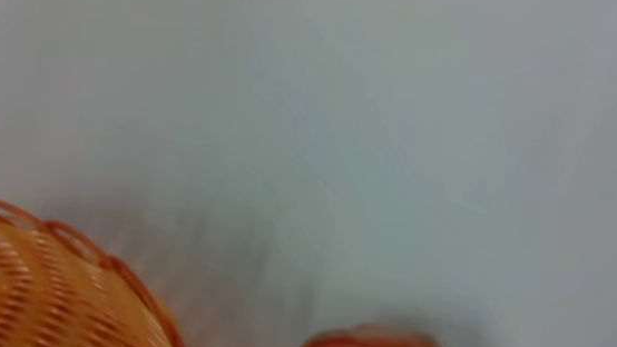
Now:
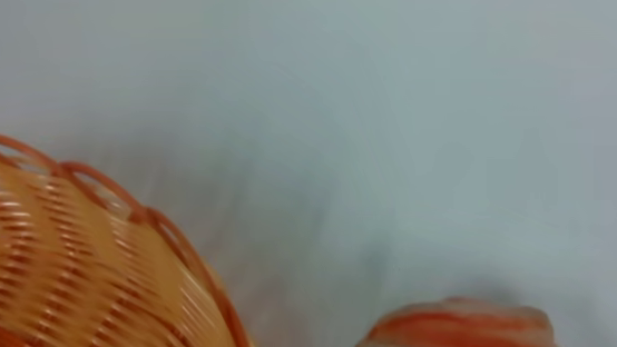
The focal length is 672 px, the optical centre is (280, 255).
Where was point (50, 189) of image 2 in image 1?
[39, 241]
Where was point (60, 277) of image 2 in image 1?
[50, 313]
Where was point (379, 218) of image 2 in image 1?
[311, 258]
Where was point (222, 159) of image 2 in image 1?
[184, 211]
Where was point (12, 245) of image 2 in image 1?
[12, 286]
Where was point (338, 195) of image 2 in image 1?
[278, 239]
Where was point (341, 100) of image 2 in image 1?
[281, 160]
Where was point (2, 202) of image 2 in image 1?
[2, 252]
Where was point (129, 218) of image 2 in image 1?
[100, 265]
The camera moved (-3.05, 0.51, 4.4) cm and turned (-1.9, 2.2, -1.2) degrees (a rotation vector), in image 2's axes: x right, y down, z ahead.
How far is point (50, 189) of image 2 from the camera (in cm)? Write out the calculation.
Same point in image 1: (39, 241)
Lens distortion: small
Corrected for the turn = (39, 241) rotated by (1.9, -2.2, 1.2) degrees = (10, 213)
Shift in x = 10 - 50 = -40 px
Pixels from centre = 10 - 280 = -270 px
Depth = (focal length * move right - pixels from centre * move ahead) / shift = (672 * (-3.05) - (-270) * 4.4) / (-40) = (-2049.6 - (-1188)) / (-40) = -861.6 / (-40) = 21.5 cm
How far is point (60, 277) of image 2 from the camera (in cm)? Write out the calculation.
Same point in image 1: (50, 313)
Lens distortion: small
Corrected for the turn = (50, 313) rotated by (1.9, -2.2, 1.2) degrees = (20, 286)
Shift in x = 20 - 60 = -40 px
Pixels from centre = 20 - 280 = -260 px
Depth = (focal length * move right - pixels from centre * move ahead) / shift = (672 * (-3.05) - (-260) * 4.4) / (-40) = (-2049.6 - (-1144)) / (-40) = -905.6 / (-40) = 22.6 cm
